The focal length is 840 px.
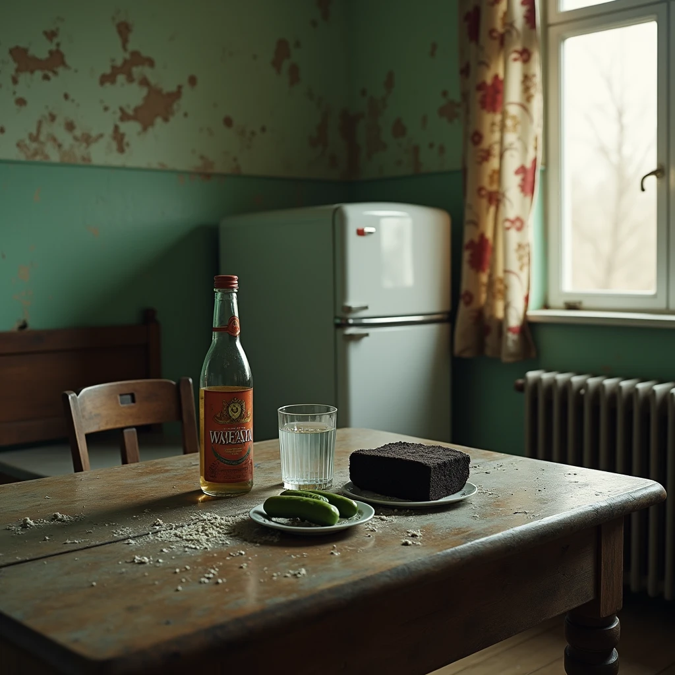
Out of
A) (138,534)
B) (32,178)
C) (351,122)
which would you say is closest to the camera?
(138,534)

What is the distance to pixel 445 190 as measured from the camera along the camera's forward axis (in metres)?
3.61

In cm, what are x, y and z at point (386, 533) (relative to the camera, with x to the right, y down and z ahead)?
(7, 27, 118)

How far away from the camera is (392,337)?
3164mm

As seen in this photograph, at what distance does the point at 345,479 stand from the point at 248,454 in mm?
203

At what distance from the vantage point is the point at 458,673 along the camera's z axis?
244cm

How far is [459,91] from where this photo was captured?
11.5ft

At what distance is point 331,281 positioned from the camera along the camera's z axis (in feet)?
10.1

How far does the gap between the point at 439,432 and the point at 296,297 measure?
0.79 metres

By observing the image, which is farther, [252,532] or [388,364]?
[388,364]

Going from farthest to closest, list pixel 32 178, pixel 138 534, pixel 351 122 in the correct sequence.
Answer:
pixel 351 122, pixel 32 178, pixel 138 534

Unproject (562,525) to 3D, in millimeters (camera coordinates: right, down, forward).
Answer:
(328, 274, 1225)

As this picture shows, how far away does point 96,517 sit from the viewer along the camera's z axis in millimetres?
1270

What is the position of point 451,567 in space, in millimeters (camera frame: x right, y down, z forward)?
(146, 295, 1080)

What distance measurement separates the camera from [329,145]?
395 centimetres

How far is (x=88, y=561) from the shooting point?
3.52 feet

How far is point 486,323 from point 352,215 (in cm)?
69

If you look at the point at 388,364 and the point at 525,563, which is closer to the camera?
the point at 525,563

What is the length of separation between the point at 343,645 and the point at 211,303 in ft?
8.82

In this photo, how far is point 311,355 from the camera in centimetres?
318

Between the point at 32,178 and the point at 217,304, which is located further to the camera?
the point at 32,178

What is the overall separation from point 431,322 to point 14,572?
2444 mm

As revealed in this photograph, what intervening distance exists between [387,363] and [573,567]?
6.15 ft
